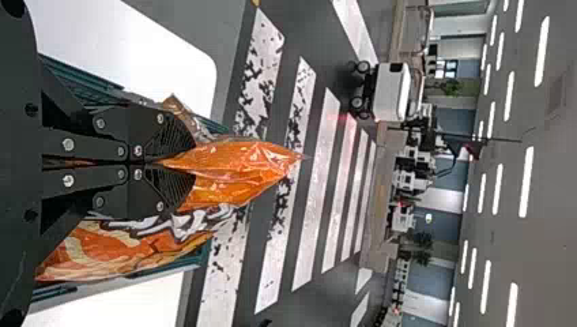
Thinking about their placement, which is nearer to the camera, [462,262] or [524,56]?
[524,56]

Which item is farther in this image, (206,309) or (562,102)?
(562,102)

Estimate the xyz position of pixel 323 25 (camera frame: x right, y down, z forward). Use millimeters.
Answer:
(348, -1382, 2969)

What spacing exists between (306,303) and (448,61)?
13.586 metres

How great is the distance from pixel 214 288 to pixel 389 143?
210.55 inches

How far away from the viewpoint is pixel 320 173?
3424mm

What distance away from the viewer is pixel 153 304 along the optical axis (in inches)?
21.75

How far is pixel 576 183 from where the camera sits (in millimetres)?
3428

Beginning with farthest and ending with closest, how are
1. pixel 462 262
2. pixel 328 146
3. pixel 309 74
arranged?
pixel 462 262, pixel 328 146, pixel 309 74

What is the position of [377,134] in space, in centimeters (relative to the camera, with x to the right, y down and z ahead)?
(184.1, -57.7, 610.9)

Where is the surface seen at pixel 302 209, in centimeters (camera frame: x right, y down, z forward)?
(14.7, 49.1, 308.7)

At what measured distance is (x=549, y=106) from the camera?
4.568 m

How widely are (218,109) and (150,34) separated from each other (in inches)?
50.41

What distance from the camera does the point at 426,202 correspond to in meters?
12.852

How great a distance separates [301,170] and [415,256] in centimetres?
1168.2

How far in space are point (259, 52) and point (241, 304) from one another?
187.2 centimetres

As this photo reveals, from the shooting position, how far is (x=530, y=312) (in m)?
4.197

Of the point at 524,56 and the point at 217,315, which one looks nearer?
the point at 217,315

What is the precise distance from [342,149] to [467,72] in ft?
39.573

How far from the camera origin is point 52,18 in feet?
1.200

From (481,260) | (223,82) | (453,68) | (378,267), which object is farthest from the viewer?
(453,68)

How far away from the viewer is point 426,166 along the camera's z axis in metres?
8.860

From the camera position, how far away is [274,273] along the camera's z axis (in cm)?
269.2
